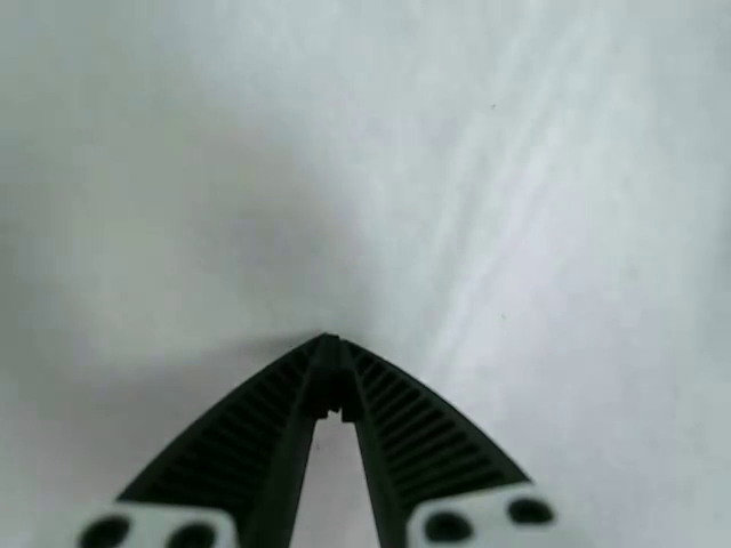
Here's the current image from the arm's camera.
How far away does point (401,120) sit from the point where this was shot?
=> Roughly 10.9 cm.
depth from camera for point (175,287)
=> Roughly 12.4 cm.
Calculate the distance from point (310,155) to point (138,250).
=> Roughly 4.7 cm.
